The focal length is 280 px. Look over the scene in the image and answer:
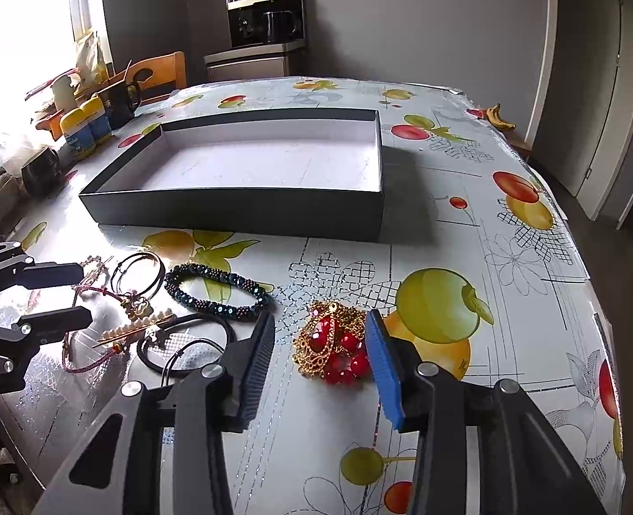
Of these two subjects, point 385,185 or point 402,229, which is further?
point 385,185

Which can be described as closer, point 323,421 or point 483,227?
point 323,421

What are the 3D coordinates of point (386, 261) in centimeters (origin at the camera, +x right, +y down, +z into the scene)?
(4.6, 0.3, 17.9)

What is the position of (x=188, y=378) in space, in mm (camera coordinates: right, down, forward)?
(-38, 37, 71)

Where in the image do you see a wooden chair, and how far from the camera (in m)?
[159, 73], 0.656 m

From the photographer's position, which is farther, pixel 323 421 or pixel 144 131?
pixel 144 131

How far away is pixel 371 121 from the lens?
27.7 cm

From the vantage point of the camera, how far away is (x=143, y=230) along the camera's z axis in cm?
21.7

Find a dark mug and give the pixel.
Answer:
[121, 98]

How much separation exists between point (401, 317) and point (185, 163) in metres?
0.29

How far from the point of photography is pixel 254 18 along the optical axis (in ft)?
3.20

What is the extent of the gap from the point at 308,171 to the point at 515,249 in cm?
19.7

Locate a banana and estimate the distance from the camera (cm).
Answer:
(495, 118), 87.9 cm

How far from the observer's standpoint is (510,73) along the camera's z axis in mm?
928

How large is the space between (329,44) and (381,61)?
10.99 inches

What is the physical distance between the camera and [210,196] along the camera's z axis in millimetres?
181

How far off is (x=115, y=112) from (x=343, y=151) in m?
0.61

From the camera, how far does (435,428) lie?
54 mm

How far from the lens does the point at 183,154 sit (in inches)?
12.28

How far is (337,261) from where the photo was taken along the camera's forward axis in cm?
18.1

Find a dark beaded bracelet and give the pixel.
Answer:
(218, 292)
